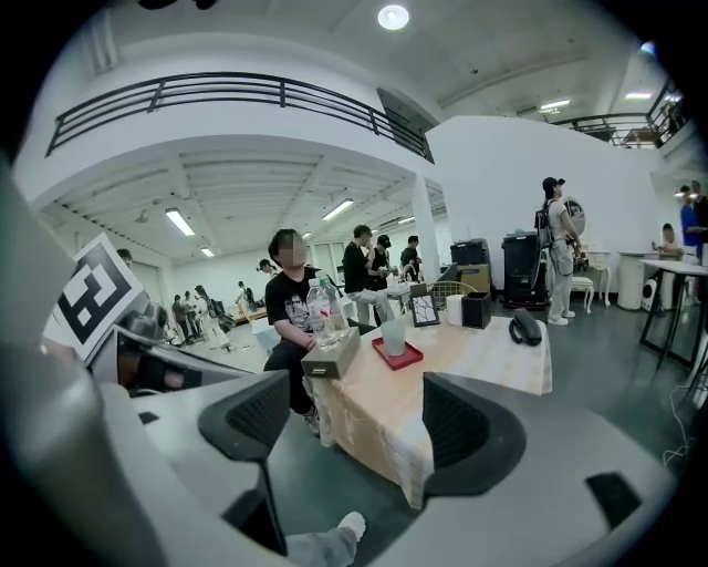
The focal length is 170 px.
cup position in the image - (x=395, y=337)
Euclidean distance point (x=372, y=422) to point (x=464, y=239) - 3.31 m
